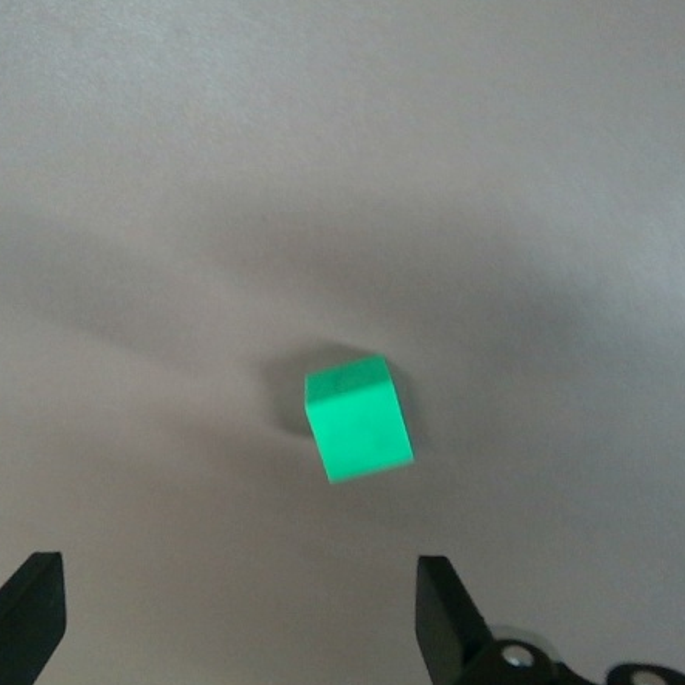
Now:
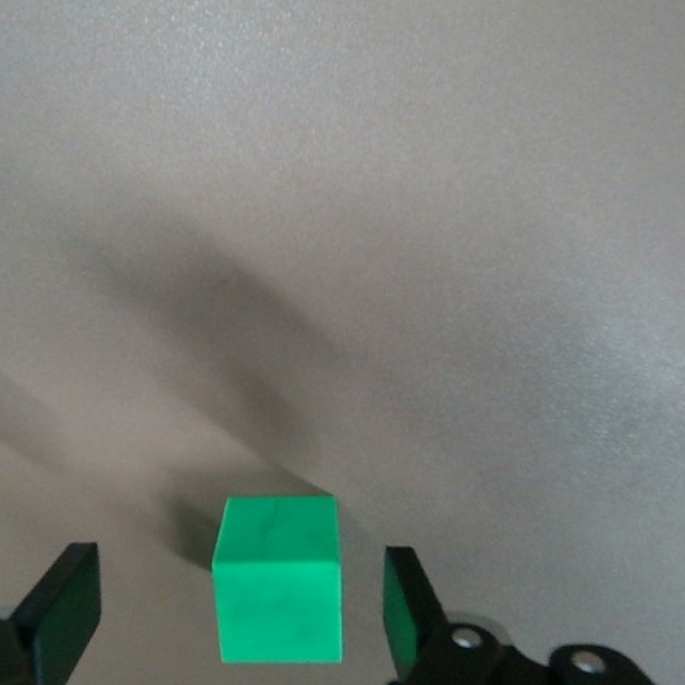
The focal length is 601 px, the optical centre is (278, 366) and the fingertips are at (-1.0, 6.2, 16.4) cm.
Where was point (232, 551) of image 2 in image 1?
[317, 394]
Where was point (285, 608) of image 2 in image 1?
[362, 425]
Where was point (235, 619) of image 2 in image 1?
[331, 444]
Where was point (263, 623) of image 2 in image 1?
[350, 440]
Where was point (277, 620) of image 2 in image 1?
[359, 435]
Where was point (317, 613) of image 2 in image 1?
[387, 426]
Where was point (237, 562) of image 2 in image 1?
[322, 400]
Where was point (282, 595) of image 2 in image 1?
[359, 418]
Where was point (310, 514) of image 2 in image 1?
[367, 367]
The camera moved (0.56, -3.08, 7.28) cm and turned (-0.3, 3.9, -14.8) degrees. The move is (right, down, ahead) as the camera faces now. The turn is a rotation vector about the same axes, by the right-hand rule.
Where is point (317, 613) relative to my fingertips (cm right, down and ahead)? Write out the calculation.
Match in image 1: (387, 426)
Lens distortion: small
With the camera's turn undone = (387, 426) rotated by (0.3, -3.9, 14.8) degrees = (327, 443)
Disparity in y = 443 - 613 = -170 px
Pixels from centre = 443 - 366 = 77 px
Depth = (focal length * move down - pixels from centre * move ahead) / disparity = (601 * (-3.08) - 77 * 7.28) / (-170) = (-1851.08 - 560.56) / (-170) = -2411.64 / (-170) = 14.2 cm
Right of the camera = (x - centre x) * depth / focal length = (317 - 278) * 14.2 / 601 = 0.9 cm
Down from the camera = (y - centre y) * depth / focal length = (613 - 366) * 14.2 / 601 = 5.8 cm
Offset = (right, down, depth) - fingertips = (0.9, 5.8, 14.2) - (-1.0, 6.2, 16.4) = (1.9, -0.4, -2.2) cm
Between the fingers? yes
